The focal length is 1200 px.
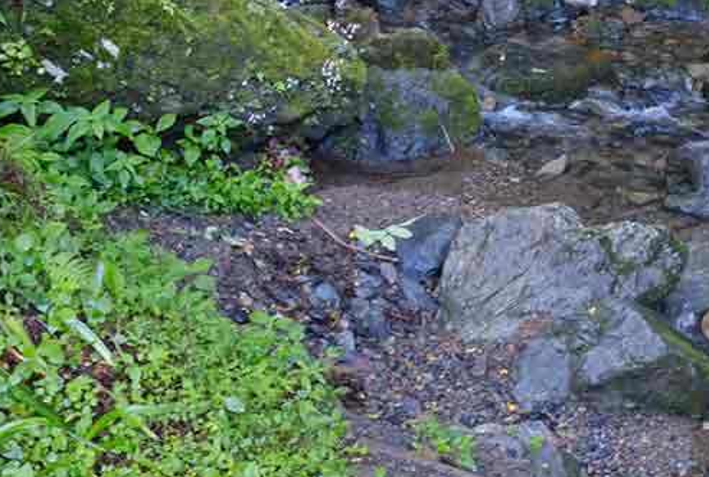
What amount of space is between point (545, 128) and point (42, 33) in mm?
3992

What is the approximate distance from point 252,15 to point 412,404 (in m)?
2.52

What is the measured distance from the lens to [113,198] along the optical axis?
5.63 meters

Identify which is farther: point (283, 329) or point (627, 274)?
point (627, 274)

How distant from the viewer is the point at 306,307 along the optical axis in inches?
222

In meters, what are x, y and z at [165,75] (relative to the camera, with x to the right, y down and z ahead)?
(-0.96, -0.84, 6.23)

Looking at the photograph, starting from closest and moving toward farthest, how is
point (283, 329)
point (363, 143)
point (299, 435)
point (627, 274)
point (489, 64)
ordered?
point (299, 435) → point (283, 329) → point (627, 274) → point (363, 143) → point (489, 64)

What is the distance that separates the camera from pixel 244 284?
5.50 meters

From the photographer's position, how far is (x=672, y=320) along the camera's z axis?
6224 mm

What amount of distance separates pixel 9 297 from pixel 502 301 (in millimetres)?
2745

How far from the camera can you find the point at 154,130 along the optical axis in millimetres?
5976

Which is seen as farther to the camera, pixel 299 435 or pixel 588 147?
pixel 588 147

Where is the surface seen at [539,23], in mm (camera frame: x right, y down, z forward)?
(1617, -1878, 10284)

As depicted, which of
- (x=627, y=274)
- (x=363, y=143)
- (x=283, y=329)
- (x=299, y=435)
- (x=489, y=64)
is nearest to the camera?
(x=299, y=435)

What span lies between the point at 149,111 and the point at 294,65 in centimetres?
92

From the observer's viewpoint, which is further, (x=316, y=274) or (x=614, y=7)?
(x=614, y=7)

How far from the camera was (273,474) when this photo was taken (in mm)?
3936

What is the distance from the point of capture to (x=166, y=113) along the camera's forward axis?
6.24 m

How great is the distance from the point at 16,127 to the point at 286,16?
7.00 feet

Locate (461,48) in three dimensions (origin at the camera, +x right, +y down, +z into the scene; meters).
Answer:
(0.89, -1.58, 9.84)

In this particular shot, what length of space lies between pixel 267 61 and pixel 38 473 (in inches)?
142

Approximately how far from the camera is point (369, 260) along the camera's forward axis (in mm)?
6198

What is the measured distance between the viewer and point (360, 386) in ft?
17.2
